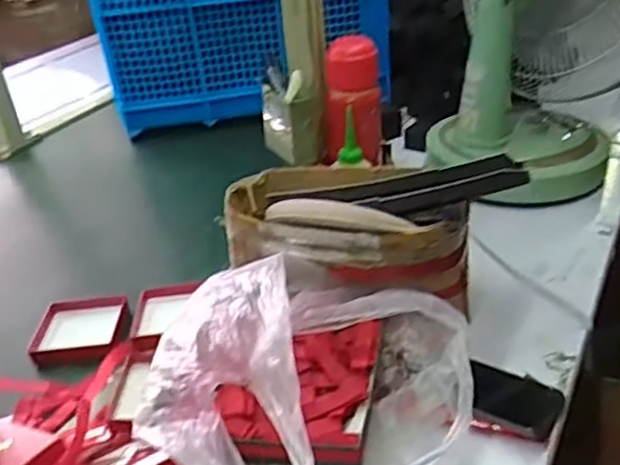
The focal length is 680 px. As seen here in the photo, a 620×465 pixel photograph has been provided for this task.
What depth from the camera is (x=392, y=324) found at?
67.1 centimetres

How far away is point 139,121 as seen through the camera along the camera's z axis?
126.9 centimetres

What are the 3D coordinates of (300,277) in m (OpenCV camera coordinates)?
(-0.009, 0.045, 0.659)

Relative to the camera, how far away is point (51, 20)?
6.664 feet

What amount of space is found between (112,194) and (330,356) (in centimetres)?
64.1

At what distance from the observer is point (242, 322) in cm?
53.1

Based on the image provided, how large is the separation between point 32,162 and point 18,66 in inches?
33.25

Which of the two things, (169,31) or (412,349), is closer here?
(412,349)

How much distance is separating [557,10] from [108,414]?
77.2cm

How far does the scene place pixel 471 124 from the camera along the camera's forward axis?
966mm

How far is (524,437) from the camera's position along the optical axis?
58.6cm

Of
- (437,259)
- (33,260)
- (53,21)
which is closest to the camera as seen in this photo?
(437,259)

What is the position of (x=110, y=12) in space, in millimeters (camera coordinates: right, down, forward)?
(-332, -366, 1180)

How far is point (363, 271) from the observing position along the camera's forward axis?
2.253ft

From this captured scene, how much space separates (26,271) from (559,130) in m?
0.804

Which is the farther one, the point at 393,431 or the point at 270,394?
the point at 393,431

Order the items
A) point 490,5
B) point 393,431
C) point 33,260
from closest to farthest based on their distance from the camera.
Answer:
point 393,431 → point 490,5 → point 33,260

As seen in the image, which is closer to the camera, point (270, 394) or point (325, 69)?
point (270, 394)

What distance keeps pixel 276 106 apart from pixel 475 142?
289 mm

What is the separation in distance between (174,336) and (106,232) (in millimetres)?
510

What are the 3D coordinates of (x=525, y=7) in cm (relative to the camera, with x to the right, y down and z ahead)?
(29.7, -30.9, 95.0)

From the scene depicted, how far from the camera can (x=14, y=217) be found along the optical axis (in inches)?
44.37

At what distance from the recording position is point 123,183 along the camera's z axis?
116.6cm
